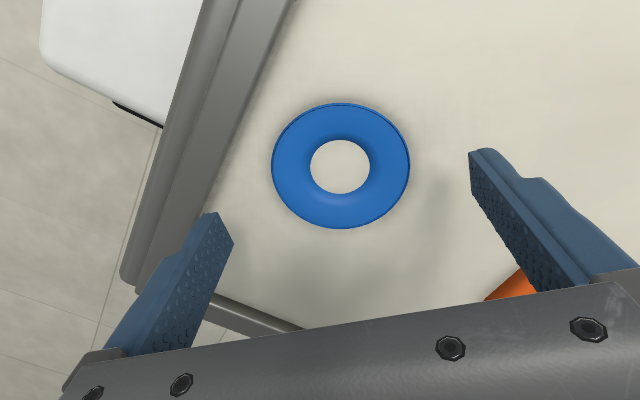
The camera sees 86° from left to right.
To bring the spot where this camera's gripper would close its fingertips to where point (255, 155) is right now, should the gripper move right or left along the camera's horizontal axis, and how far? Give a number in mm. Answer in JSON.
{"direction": "left", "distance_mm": 43}

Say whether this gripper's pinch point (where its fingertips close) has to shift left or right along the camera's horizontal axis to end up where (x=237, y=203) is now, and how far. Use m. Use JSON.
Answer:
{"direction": "left", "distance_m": 0.056}

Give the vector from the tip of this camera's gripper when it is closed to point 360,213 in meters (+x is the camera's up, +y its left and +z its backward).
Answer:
(-0.007, -0.014, -0.038)

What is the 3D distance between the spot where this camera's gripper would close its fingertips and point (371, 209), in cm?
4.2

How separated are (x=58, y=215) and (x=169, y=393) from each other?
1.464 m

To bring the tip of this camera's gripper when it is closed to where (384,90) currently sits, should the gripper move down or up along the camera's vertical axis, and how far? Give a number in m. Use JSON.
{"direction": "up", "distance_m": 0.052}

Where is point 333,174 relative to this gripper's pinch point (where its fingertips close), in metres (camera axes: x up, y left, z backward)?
(0.015, 0.001, -0.032)

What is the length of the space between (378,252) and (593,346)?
161mm

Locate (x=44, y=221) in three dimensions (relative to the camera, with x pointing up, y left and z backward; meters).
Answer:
(-0.077, 0.987, -1.241)

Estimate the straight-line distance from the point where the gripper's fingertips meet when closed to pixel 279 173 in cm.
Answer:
4.4

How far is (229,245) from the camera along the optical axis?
6.42 inches

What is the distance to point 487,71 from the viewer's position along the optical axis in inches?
6.15

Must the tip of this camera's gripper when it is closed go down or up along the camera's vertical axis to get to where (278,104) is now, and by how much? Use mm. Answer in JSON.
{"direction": "up", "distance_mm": 47}

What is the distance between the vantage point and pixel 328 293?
0.232 meters

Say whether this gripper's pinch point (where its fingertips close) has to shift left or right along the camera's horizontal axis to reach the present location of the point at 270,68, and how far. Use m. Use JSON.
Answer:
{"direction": "left", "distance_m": 0.032}

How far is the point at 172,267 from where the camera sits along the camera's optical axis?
127 mm

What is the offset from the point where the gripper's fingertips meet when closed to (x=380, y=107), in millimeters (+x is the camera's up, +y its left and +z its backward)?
(45, -20, -12)

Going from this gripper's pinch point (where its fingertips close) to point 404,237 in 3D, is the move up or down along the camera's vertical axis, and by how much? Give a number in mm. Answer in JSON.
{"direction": "down", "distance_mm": 21}

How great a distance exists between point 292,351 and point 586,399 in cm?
4.5

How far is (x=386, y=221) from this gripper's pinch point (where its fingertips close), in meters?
0.056
